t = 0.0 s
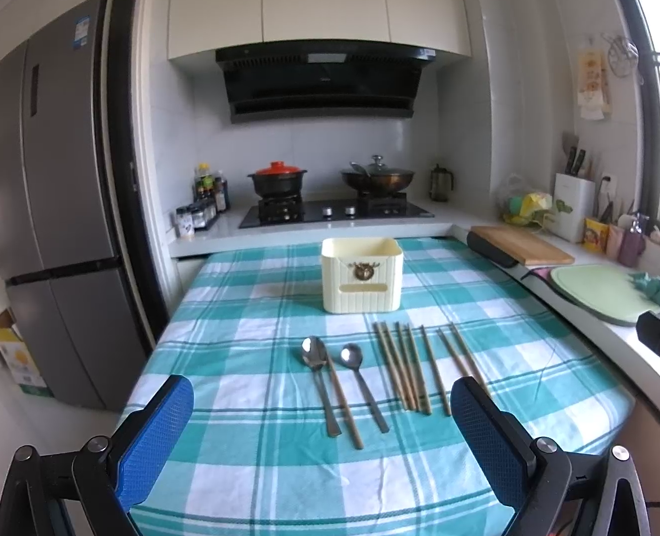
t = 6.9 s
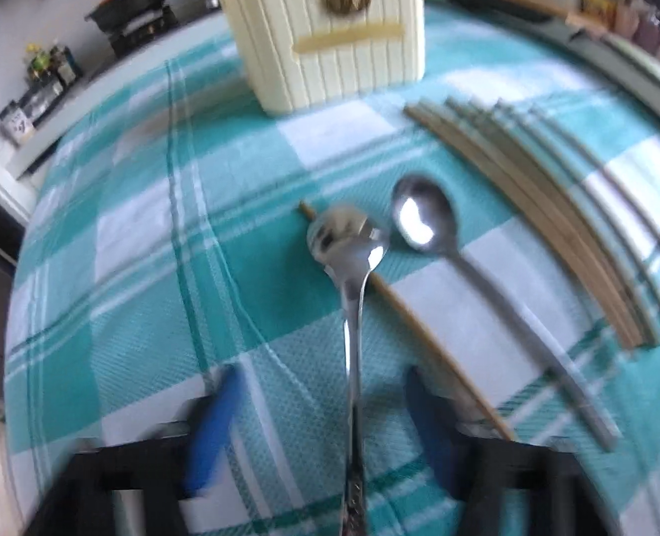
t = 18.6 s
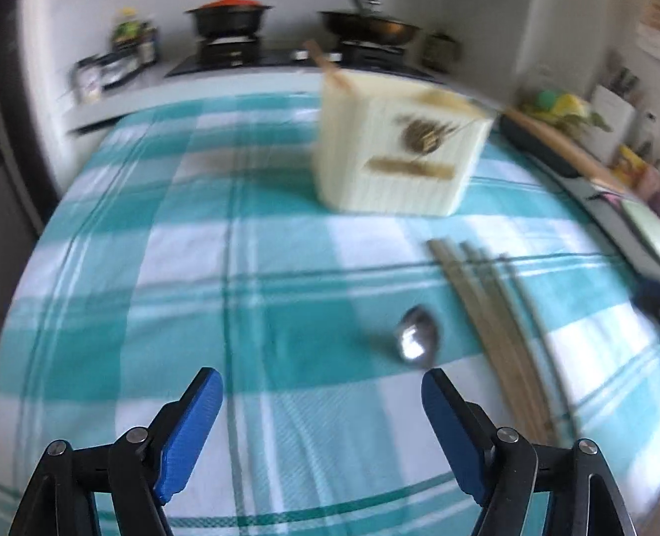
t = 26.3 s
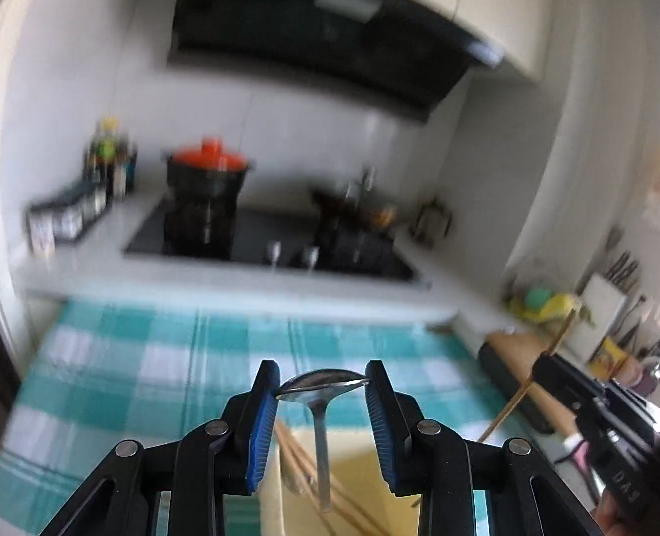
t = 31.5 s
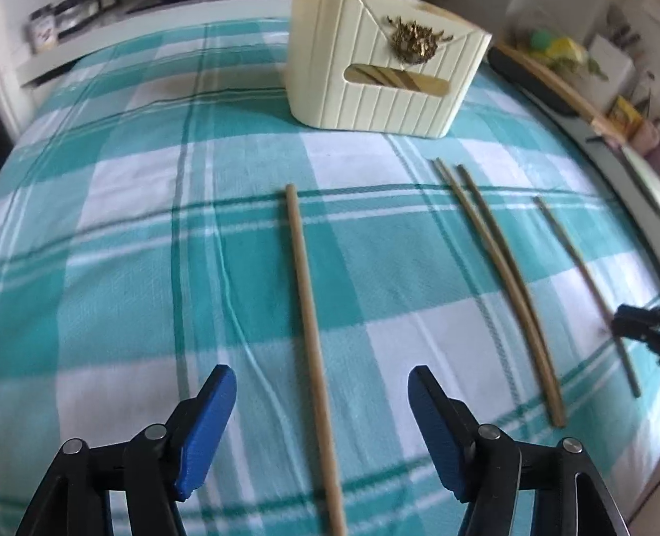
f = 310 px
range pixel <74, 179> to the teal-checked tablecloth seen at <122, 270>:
13 centimeters
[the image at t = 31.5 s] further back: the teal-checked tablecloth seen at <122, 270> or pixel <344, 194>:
pixel <344, 194>
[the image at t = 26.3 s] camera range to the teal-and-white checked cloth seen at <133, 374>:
37 centimeters
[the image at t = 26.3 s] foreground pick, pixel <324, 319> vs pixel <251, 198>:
pixel <324, 319>
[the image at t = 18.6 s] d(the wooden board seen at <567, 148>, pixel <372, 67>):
55 centimeters
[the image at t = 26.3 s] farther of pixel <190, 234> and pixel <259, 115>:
pixel <259, 115>
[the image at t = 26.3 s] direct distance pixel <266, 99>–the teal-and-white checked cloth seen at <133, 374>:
89 centimeters
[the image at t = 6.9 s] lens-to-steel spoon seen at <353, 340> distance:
13 centimeters
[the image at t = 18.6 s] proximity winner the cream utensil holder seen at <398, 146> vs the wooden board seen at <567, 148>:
the cream utensil holder
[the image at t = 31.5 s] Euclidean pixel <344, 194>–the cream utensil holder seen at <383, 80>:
11 centimeters
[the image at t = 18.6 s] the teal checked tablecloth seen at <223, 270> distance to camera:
25 centimeters
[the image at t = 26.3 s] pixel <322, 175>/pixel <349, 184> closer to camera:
pixel <349, 184>
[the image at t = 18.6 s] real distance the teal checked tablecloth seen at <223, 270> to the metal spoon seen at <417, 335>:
16 centimeters
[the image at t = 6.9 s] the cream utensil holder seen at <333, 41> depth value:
19 centimeters
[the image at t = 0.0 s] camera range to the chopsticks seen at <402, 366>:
47 centimeters
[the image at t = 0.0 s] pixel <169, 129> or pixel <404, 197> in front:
pixel <169, 129>
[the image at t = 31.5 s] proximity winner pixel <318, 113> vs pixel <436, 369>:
pixel <436, 369>
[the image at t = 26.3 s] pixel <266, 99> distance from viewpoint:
90 centimeters
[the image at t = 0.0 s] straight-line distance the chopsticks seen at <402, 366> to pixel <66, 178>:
121 centimeters
